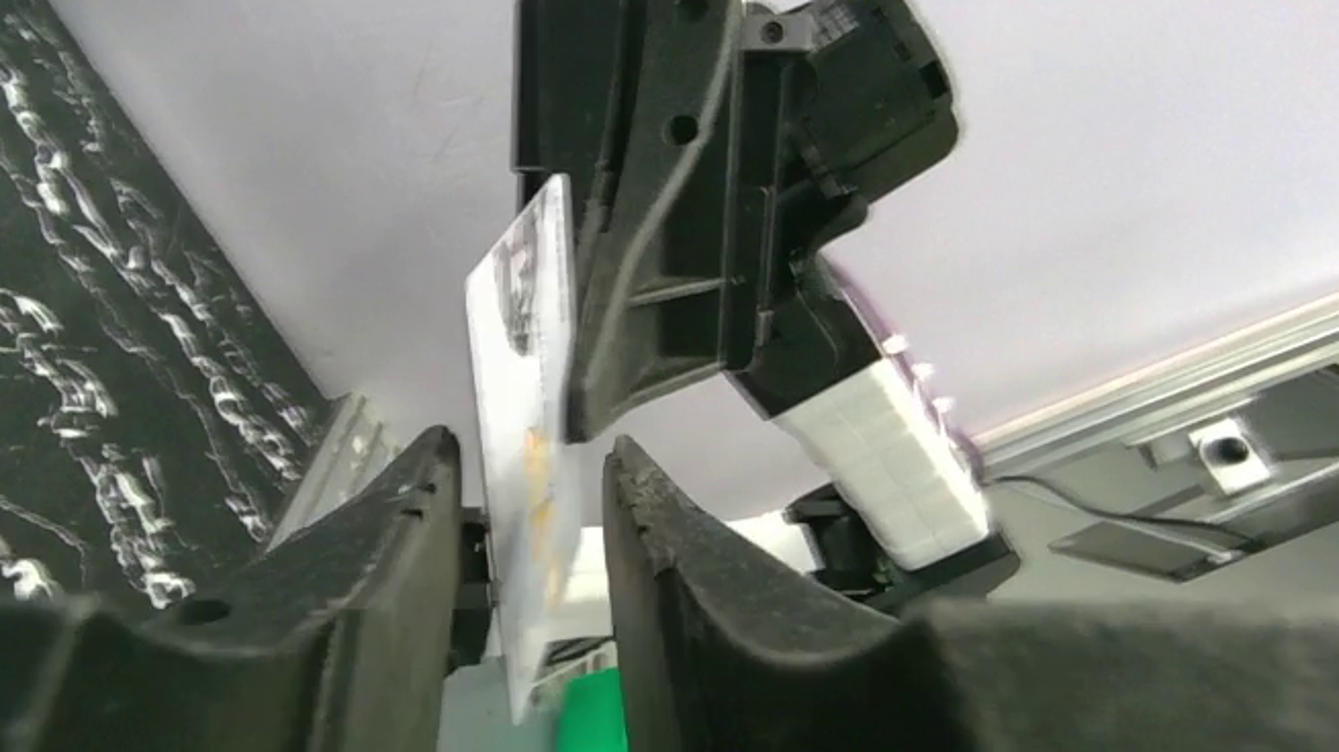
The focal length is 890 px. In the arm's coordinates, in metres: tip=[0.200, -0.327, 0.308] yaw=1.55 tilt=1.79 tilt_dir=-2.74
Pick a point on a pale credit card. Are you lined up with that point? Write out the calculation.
Pale credit card: pixel (522, 278)
Where the gripper would land if it went straight down: (526, 444)
Offset right in the image ≈ -0.024 m
Offset up in the image ≈ 0.005 m
Image right, in the arm's axes = (cos(yaw), sin(yaw)) = (cos(1.55), sin(1.55)) = (0.021, 1.000)
Image up, in the arm's axes = (-sin(yaw), cos(yaw)) = (-1.000, 0.021)
Move = offset right × image right + offset up × image up = -0.024 × (0.021, 1.000) + 0.005 × (-1.000, 0.021) = (-0.006, -0.024) m
Target = tip + move = (0.200, -0.327) + (-0.006, -0.024) = (0.194, -0.351) m
Distance to move = √((-0.006)² + (-0.024)²) = 0.025 m
Lined up (within 0.02 m)? 0.025 ≥ 0.02, so no
